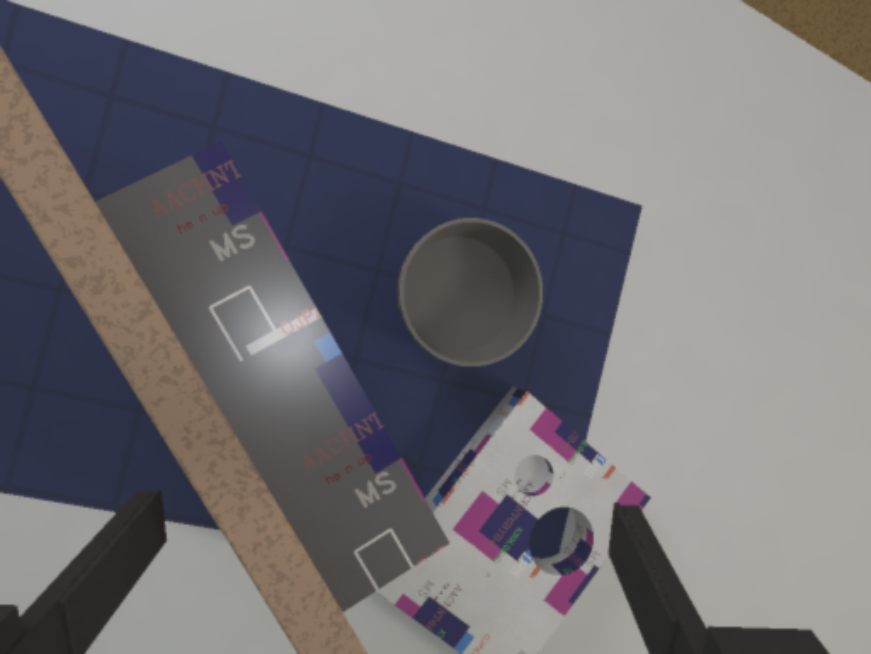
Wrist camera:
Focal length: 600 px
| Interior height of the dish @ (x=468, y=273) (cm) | 2.9 |
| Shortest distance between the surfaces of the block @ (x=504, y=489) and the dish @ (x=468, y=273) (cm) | 2.5 |
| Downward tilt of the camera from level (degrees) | 78 |
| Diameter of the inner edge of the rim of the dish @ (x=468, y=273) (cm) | 7.3 |
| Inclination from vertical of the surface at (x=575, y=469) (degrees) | 90 |
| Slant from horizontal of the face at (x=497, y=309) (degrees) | 0 |
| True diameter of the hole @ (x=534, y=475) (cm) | 2.3 |
